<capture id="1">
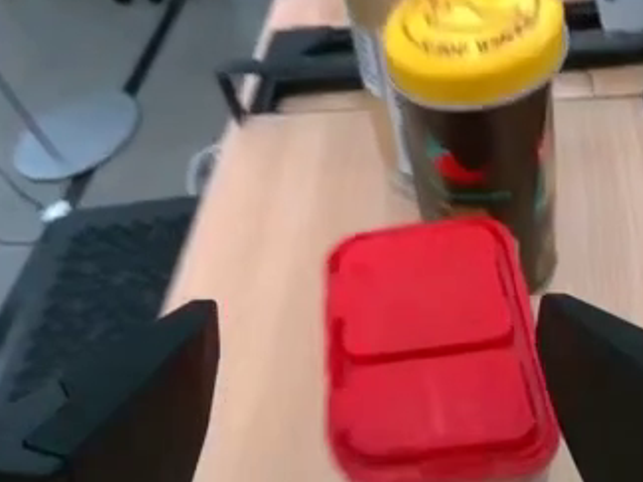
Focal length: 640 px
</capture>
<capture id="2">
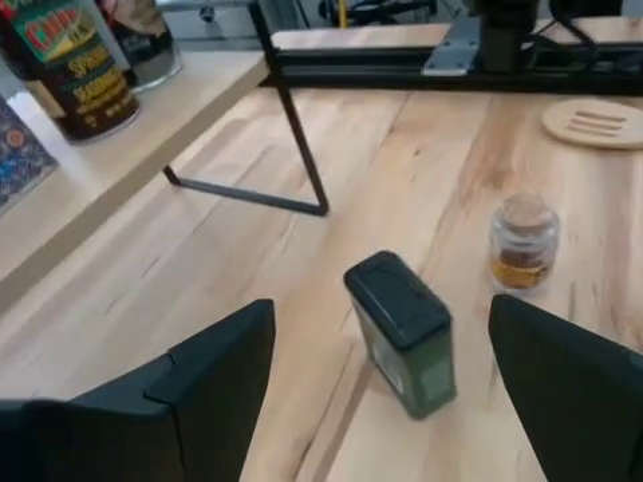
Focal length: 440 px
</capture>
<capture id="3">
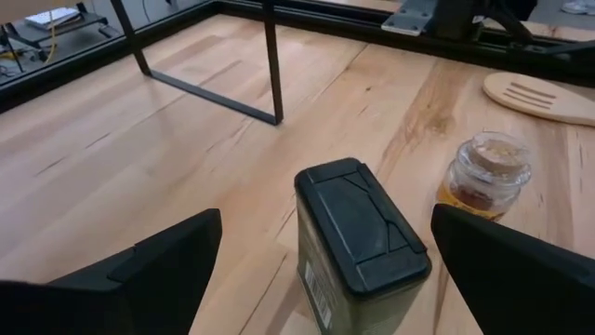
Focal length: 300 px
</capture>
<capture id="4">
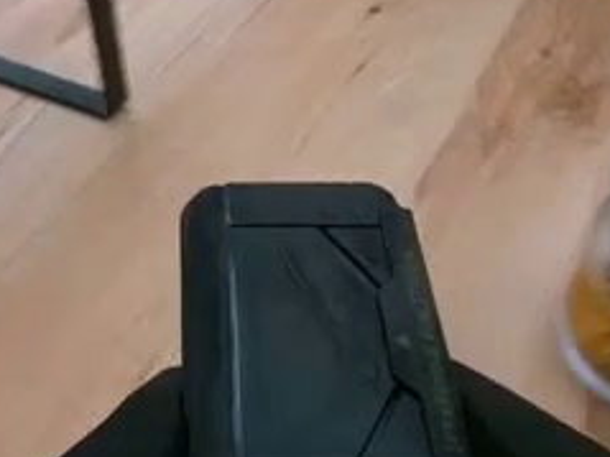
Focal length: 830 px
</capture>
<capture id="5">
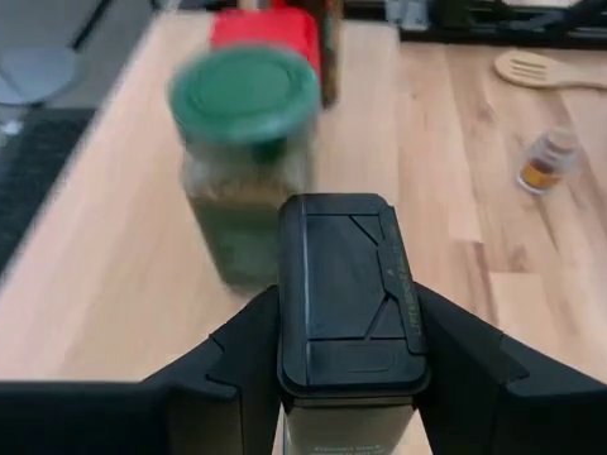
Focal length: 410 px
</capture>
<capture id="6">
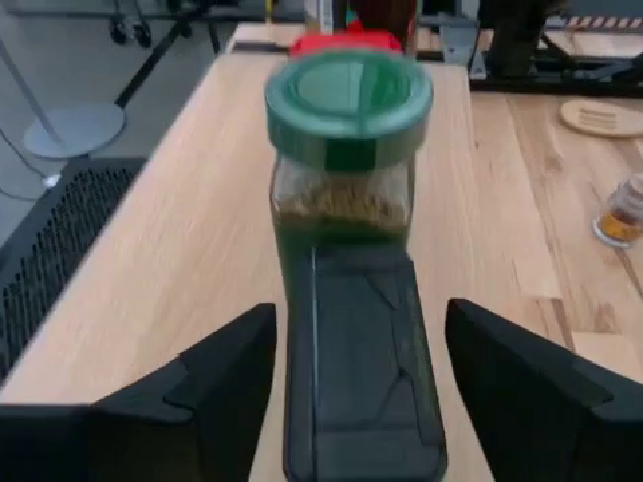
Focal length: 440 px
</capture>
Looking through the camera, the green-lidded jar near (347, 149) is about 4.2in away.
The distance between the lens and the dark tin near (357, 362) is 3.4in.
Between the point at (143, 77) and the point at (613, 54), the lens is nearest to the point at (613, 54).
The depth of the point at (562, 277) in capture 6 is 14.9in.
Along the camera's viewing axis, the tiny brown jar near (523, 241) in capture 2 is 9.8in out.
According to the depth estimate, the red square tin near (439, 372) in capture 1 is 5.5in from the camera.
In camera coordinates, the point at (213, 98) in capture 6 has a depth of 12.2in.
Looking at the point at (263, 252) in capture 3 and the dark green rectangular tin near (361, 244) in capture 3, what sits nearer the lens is the dark green rectangular tin near (361, 244) in capture 3.
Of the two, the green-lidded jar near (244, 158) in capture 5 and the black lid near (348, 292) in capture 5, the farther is the green-lidded jar.
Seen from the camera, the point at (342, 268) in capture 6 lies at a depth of 3.9in.
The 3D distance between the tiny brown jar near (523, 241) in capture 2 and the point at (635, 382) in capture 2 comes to 8.1in.
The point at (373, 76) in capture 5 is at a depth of 11.6in.
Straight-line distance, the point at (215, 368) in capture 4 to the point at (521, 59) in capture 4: 9.3in.
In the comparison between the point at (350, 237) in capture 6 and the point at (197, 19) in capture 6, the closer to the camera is the point at (350, 237) in capture 6.
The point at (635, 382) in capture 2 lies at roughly 2.3in from the camera.
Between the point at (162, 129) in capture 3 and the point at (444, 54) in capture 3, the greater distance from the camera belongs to the point at (444, 54) in capture 3.
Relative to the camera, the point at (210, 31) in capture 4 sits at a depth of 12.1in.
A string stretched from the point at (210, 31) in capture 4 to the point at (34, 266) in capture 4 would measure 5.1in.
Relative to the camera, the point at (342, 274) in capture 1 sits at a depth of 6.5in.
